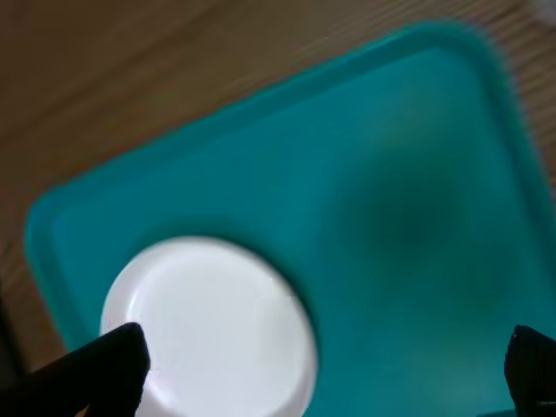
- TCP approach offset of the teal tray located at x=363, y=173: 19.5 cm.
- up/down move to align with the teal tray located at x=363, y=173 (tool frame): 2.3 cm down.
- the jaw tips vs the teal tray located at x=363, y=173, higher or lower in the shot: Lower.
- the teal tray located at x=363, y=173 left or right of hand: Right.
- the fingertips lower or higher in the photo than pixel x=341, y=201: Lower.
